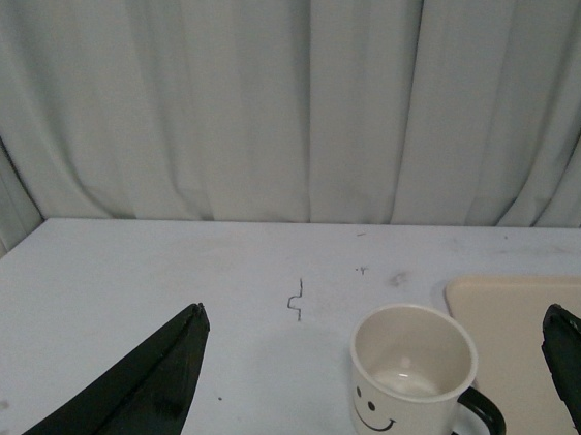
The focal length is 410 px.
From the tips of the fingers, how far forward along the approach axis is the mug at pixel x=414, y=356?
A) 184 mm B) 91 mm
A)
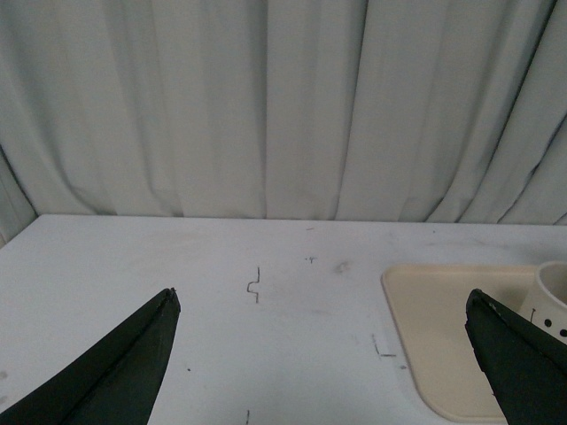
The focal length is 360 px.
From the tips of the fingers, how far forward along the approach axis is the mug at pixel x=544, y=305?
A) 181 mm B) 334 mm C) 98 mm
A)
